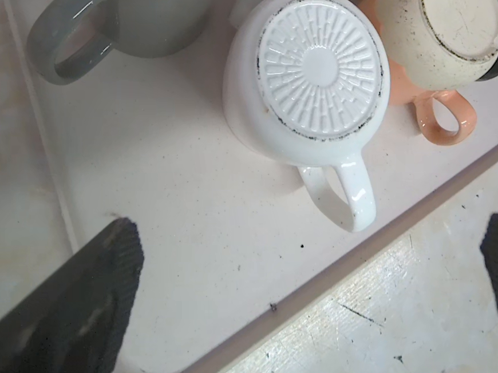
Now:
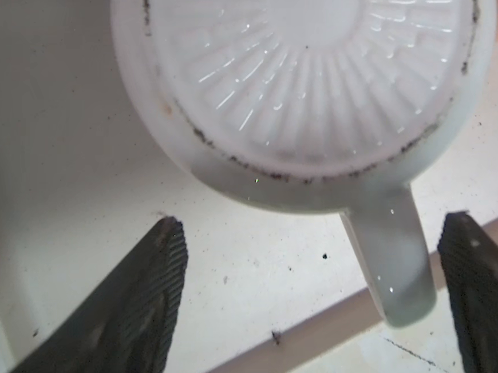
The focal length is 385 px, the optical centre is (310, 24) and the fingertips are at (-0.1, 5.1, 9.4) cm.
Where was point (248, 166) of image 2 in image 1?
[300, 133]
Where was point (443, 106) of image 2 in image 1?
[373, 109]
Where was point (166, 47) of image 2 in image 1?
[266, 84]
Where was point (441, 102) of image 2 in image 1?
[372, 108]
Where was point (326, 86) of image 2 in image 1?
[327, 102]
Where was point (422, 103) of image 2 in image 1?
[364, 109]
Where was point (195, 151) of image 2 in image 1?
[279, 129]
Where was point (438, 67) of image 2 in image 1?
[369, 94]
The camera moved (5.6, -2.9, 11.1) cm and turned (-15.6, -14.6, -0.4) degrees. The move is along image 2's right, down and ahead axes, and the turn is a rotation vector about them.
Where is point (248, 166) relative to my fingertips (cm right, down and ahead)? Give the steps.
Same point in image 1: (300, 133)
Lens distortion: small
With the camera's turn undone = (300, 133) rotated by (15.6, 14.6, 0.4) degrees = (398, 26)
Disparity in x = 398 − 248 = 150 px
Pixels from centre = 398 − 310 = 88 px
Depth = (focal length × move right − pixels from centre × move ahead) / disparity = (385 × 5.6 − 88 × 11.1) / 150 = (2156 − 976.8) / 150 = 1179.2 / 150 = 7.9 cm
Right of the camera ≈ -1.3 cm
Down from the camera ≈ 2.7 cm
Offset = (right, down, depth) − fingertips = (-1.3, 2.7, 7.9) − (-0.1, 5.1, 9.4) = (-1.2, -2.4, -1.5) cm
Is that point where the fingertips would close? no
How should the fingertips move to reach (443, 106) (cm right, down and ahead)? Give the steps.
Same point in image 1: (373, 109)
Lens distortion: small
With the camera's turn undone = (373, 109) rotated by (15.6, 14.6, 0.4) degrees = (478, 5)
Disparity in y = 5 − 106 = -101 px
Pixels from centre = 5 − 24 = -19 px
Depth = (focal length × move down − pixels from centre × move ahead) / disparity = (385 × (-2.9) − (-19) × 11.1) / (-101) = (-1116.5 − (-210.9)) / (-101) = -905.6 / (-101) = 9.0 cm
Right of the camera = (x − centre x) × depth / focal length = (443 − 310) × 9.0 / 385 = 3.1 cm
Down from the camera = (y − centre y) × depth / focal length = (106 − 24) × 9.0 / 385 = 1.9 cm
Offset = (right, down, depth) − fingertips = (3.1, 1.9, 9.0) − (-0.1, 5.1, 9.4) = (3.2, -3.2, -0.4) cm
Is that point where the fingertips would close? no
